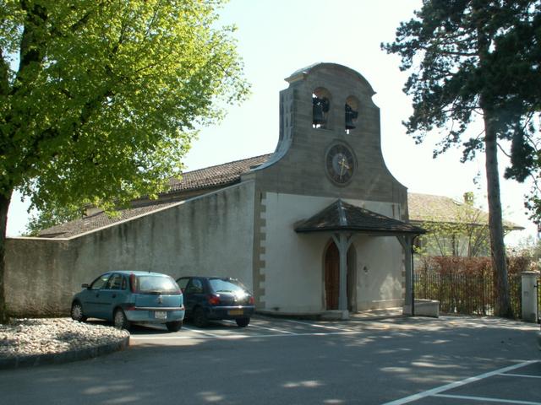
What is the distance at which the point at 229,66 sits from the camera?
1557cm

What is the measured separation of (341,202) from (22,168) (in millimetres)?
14672

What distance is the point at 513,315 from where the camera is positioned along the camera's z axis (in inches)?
1004

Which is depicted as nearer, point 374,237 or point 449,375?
point 449,375

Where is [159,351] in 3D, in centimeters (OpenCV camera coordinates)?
(-218, 292, 1188)

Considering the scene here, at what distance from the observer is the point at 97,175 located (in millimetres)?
13430

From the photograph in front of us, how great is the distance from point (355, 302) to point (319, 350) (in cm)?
1254

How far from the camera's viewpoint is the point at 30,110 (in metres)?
12.3

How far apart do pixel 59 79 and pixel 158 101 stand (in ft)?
7.02

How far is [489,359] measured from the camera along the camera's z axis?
11938 millimetres

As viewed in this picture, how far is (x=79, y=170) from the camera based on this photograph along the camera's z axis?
13359 mm

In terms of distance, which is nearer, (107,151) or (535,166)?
(107,151)

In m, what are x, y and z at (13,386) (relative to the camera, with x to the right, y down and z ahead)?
(-3.46, 2.48, 8.16)

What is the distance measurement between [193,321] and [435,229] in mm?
25137

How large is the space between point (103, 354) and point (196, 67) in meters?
6.83

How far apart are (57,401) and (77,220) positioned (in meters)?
32.2

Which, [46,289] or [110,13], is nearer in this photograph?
[110,13]

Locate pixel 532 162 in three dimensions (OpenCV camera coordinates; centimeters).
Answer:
(828, -127, 1916)

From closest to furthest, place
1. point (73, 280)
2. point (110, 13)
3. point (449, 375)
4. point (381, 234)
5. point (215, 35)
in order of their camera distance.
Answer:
1. point (449, 375)
2. point (110, 13)
3. point (215, 35)
4. point (73, 280)
5. point (381, 234)

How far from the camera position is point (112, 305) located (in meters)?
15.0

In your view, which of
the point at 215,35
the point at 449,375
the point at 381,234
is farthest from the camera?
the point at 381,234

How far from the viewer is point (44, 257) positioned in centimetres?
1770

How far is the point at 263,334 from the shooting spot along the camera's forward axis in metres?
16.0
